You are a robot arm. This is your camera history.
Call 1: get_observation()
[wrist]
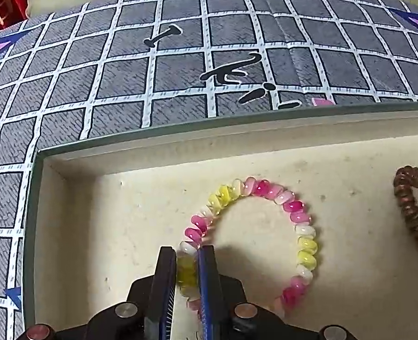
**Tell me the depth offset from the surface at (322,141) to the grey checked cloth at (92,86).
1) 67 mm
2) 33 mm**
2

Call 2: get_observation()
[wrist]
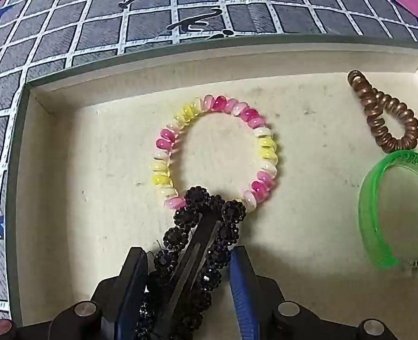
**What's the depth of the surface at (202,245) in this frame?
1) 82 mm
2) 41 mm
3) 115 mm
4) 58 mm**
3

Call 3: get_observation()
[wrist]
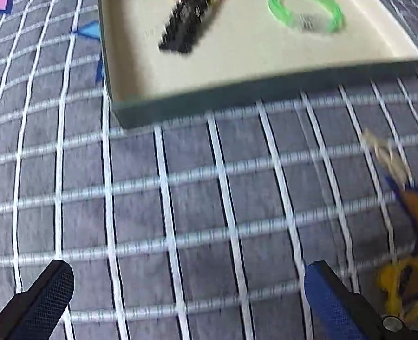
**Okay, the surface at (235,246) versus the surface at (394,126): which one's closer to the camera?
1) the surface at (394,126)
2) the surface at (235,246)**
2

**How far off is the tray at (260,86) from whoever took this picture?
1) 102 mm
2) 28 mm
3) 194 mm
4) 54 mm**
3

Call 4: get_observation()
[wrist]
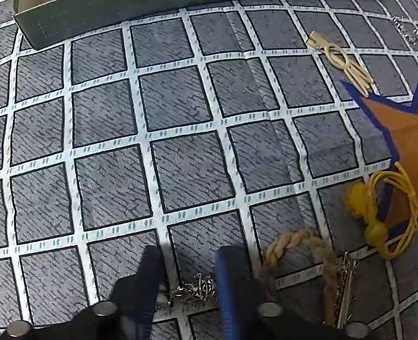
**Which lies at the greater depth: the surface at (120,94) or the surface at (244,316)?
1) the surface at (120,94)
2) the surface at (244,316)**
1

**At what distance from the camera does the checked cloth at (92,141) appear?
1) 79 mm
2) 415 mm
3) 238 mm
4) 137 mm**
4

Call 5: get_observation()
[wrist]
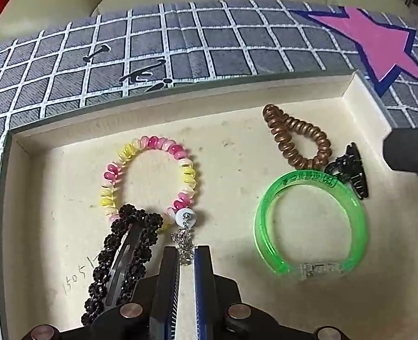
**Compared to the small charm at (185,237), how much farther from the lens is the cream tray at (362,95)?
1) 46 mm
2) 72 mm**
1

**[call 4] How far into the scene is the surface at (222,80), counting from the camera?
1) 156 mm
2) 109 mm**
1

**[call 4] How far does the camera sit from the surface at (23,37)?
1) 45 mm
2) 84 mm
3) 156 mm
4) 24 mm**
3

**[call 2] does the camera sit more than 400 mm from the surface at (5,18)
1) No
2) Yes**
1

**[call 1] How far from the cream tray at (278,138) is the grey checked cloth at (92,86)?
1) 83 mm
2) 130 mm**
2

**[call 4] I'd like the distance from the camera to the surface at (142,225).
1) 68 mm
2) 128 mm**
2

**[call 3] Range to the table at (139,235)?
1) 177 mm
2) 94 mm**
1

